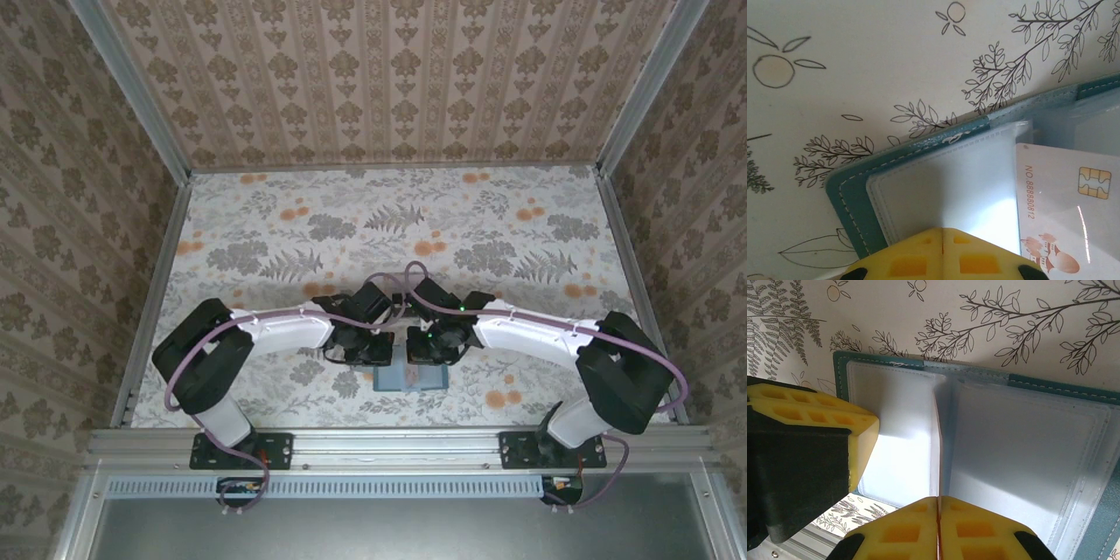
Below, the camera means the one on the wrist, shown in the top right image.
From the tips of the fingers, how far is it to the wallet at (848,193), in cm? 4.1 cm in a straight line.
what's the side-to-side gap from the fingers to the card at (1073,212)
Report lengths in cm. It's 4.6 cm right.
